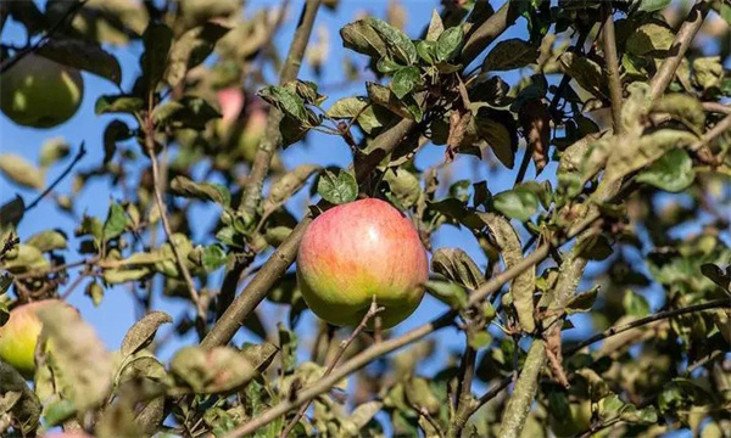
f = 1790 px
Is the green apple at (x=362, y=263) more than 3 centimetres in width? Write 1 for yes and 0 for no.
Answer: 1
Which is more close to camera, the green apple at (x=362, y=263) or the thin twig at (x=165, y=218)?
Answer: green apple
